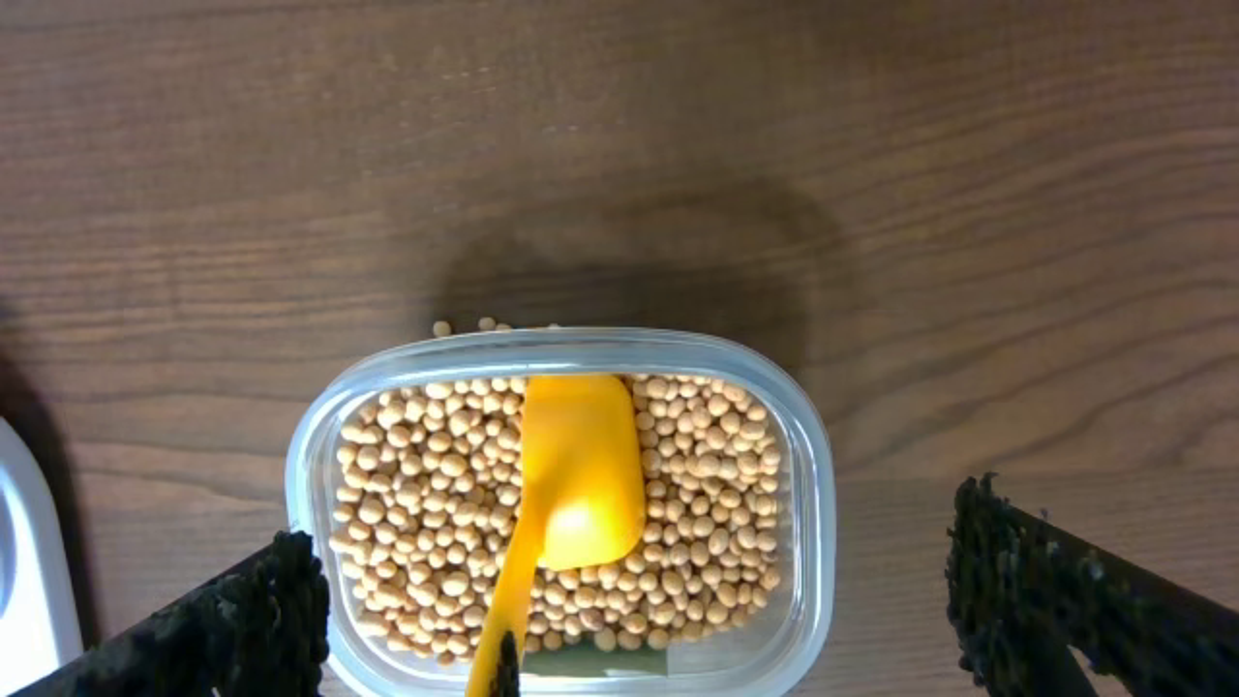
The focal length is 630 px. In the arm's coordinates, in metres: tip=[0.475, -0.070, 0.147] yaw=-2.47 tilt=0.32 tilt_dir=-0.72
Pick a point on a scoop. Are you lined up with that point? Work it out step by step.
Scoop: pixel (583, 490)
Spot straight below the gripper: (634, 419)
Error right in the image: about -0.014 m
Error up in the image: about -0.017 m
Image right, in the arm's axes = (cos(yaw), sin(yaw)) = (cos(-2.47), sin(-2.47)) = (-0.783, -0.622)
Image up, in the arm's axes = (-sin(yaw), cos(yaw)) = (0.622, -0.783)
Move = error right * image right + error up * image up = -0.014 * (-0.783, -0.622) + (-0.017) * (0.622, -0.783) = (0.000, 0.022) m
Goal = tip + move = (0.475, -0.070) + (0.000, 0.022) = (0.475, -0.048) m
Distance to move = sqrt(0.000^2 + 0.022^2) = 0.022 m
Lined up (within 0.02 m)? 0.022 >= 0.02, so no
